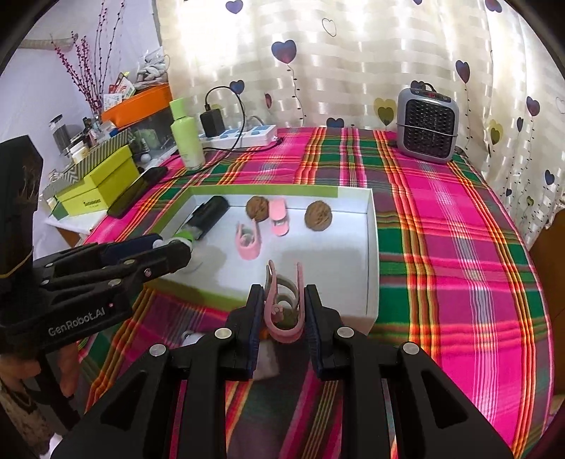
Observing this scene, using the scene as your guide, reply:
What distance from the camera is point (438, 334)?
5.07 inches

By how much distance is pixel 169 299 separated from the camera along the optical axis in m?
0.195

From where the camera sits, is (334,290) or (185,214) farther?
(185,214)

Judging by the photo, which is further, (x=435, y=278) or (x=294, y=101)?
(x=294, y=101)

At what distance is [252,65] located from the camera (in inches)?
17.25

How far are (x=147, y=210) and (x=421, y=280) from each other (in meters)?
0.411

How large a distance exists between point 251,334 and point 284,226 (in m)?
0.161

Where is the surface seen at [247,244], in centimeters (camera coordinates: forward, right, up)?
(21.5, -3.4, -0.8)

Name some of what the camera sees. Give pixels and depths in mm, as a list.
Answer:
- pink clip (284, 299): 115 mm
- plaid cloth (441, 229): 205 mm
- grey heater (427, 130): 279 mm

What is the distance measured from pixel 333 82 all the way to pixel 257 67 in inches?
7.92

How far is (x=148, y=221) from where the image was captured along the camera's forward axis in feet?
1.006

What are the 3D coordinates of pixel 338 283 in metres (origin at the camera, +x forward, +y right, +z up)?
(0.183, 0.051, -0.041)

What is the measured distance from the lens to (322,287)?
183mm

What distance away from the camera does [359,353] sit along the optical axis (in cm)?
6.5

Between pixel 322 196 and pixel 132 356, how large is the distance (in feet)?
0.869

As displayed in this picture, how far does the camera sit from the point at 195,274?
0.701ft

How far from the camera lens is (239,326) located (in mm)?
84

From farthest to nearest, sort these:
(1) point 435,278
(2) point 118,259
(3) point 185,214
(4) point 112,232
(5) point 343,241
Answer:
(4) point 112,232, (3) point 185,214, (5) point 343,241, (1) point 435,278, (2) point 118,259
